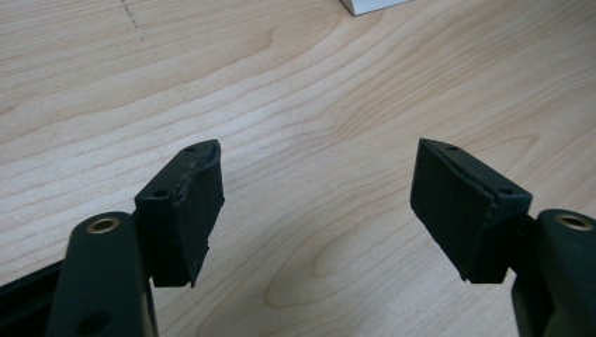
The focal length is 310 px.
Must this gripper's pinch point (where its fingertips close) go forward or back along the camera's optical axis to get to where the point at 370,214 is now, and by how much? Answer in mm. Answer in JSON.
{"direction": "forward", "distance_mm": 29}

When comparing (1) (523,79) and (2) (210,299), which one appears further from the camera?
(1) (523,79)

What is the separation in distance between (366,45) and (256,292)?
15.3 centimetres

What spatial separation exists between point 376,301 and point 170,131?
118mm

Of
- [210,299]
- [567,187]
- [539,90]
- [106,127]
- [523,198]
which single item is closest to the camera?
[523,198]

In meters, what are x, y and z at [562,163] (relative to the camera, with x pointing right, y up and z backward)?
(0.149, 0.003, -0.170)

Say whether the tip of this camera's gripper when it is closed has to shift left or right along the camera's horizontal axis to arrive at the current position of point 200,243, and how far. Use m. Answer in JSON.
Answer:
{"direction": "left", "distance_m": 0.037}

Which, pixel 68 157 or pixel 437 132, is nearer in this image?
pixel 68 157

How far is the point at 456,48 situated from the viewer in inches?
7.81

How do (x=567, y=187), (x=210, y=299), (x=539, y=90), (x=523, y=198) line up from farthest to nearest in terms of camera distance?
(x=539, y=90)
(x=567, y=187)
(x=210, y=299)
(x=523, y=198)

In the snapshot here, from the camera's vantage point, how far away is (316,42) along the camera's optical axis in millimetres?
182

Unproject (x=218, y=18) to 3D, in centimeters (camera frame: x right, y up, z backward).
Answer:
(-4.7, 8.8, -17.8)

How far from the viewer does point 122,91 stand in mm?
148

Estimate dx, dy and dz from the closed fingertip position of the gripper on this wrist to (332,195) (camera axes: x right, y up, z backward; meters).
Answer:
(0.006, -0.011, -0.030)

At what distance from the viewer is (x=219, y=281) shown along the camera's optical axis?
0.391 feet

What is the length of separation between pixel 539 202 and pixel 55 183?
22.7 centimetres

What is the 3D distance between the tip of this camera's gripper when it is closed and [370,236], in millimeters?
43

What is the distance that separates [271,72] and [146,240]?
120mm

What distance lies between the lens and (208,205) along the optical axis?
0.090m

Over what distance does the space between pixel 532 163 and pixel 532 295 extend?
0.133m

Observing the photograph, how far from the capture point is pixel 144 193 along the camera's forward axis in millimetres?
72

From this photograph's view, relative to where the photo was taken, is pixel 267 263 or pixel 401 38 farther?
pixel 401 38

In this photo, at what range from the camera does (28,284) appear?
6.1 cm

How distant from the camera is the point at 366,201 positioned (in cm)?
14.3

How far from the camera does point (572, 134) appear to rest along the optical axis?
18.1 centimetres

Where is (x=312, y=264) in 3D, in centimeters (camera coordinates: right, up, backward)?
(0.6, -4.0, -12.7)

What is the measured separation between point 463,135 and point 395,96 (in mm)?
43
